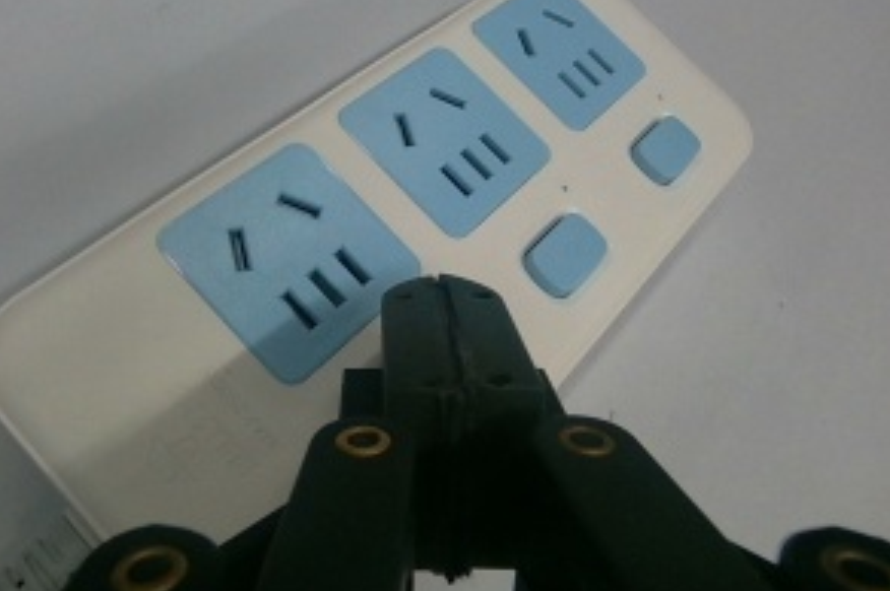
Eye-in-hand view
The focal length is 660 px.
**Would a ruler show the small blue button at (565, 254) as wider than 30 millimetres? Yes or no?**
no

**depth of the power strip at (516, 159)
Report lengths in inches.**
5.3 inches

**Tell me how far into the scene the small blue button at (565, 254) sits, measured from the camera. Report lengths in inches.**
5.0 inches

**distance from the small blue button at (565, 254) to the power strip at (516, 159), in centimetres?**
2.2 centimetres

